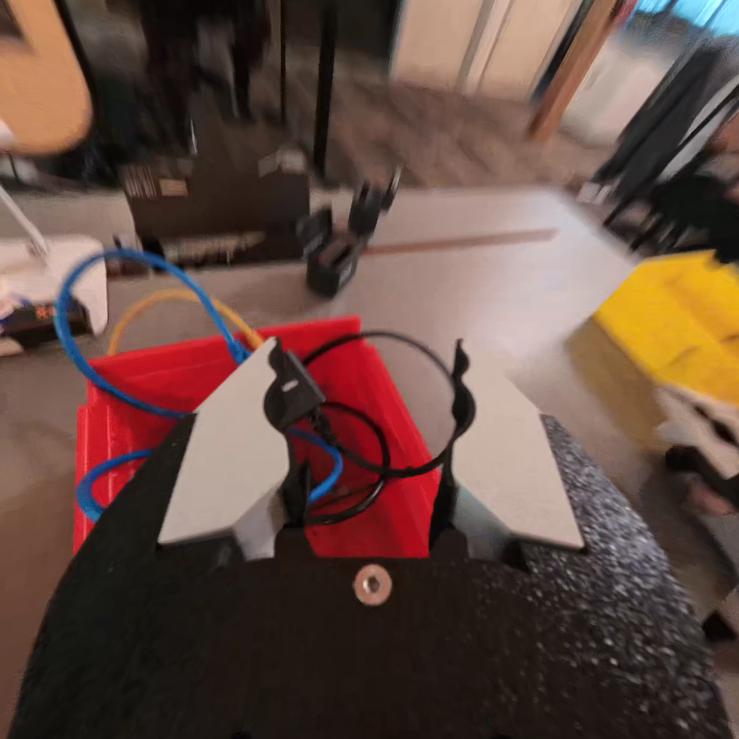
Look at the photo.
camera range to the point at (390, 531): 291 millimetres
the point at (238, 130) distance from the point at (269, 199): 2029 millimetres
nearer of the point at (385, 569) and the point at (292, 490): the point at (385, 569)
